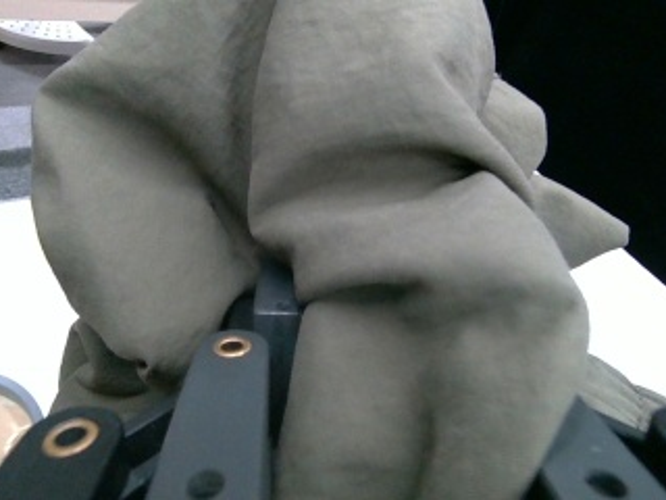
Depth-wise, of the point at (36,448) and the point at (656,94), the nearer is the point at (36,448).
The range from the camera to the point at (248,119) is 8.8 cm.
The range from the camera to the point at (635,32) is 115.9 cm.
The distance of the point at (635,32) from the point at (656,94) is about 17.2 cm.
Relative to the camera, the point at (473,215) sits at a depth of 7.1 cm.
